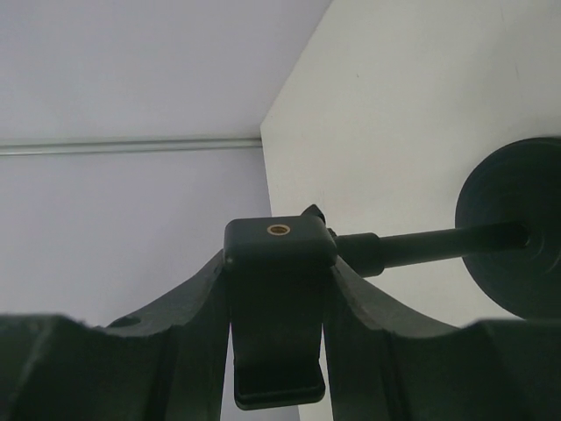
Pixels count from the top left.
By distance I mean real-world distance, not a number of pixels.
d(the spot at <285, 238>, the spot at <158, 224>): 71.3 centimeters
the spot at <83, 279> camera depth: 71.2 centimeters
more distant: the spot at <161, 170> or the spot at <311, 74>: The spot at <161, 170>
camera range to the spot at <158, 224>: 77.5 centimeters
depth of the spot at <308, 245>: 11.8 centimeters
